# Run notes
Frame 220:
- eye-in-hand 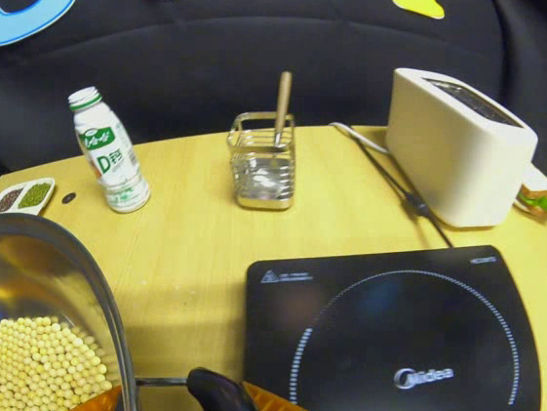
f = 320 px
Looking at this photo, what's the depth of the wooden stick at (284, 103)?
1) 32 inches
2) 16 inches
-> 2
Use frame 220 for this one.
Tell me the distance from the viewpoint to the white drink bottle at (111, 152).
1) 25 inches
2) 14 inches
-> 2
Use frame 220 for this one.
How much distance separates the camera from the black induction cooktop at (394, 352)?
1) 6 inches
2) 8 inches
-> 2
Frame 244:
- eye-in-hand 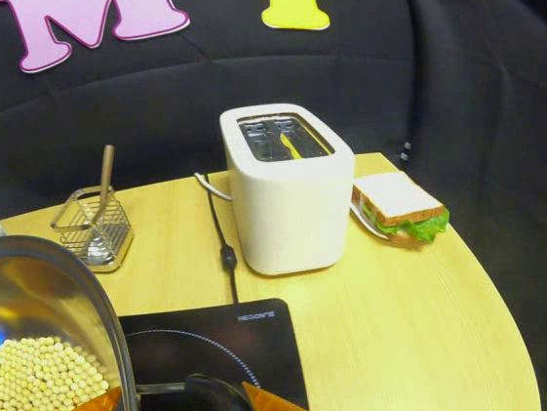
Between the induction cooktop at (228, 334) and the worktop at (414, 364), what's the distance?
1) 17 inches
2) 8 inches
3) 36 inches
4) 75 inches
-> 2
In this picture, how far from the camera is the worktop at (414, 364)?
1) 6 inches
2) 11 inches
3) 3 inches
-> 2
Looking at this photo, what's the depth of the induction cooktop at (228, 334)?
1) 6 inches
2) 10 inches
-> 2
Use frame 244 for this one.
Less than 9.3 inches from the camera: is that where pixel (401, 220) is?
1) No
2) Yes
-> 1
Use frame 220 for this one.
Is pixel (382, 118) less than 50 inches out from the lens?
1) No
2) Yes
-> 2
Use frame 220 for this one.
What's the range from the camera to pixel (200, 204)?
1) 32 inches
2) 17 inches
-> 2
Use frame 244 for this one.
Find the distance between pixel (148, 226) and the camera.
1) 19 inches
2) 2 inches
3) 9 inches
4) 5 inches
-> 1
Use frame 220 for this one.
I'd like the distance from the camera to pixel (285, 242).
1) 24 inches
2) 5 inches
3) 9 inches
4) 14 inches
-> 4
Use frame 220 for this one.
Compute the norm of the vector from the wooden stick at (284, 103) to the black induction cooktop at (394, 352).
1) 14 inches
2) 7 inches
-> 1
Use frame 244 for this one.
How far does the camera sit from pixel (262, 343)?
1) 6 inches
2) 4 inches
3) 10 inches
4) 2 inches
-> 3
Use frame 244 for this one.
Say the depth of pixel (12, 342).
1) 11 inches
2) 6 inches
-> 2
